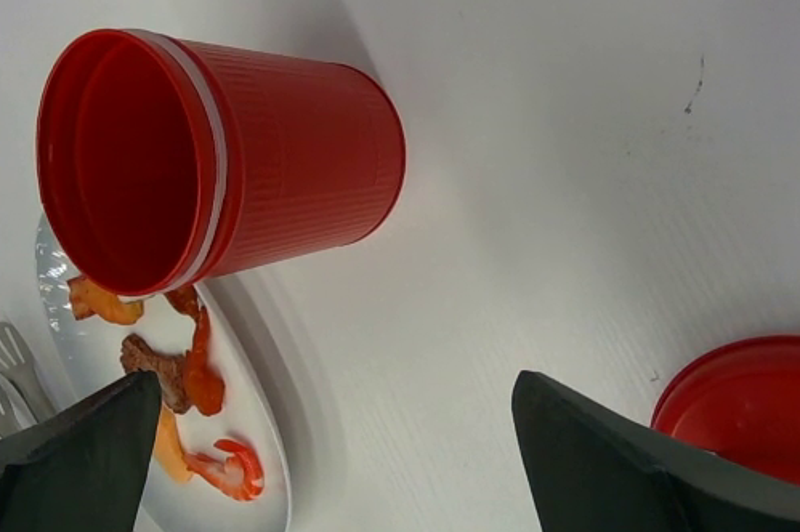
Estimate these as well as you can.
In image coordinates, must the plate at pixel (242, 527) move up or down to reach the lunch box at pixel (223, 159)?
up
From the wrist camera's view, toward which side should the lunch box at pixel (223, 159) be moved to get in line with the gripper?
right
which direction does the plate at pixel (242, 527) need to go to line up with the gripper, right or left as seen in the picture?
right
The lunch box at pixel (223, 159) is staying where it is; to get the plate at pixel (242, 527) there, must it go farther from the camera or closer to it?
closer
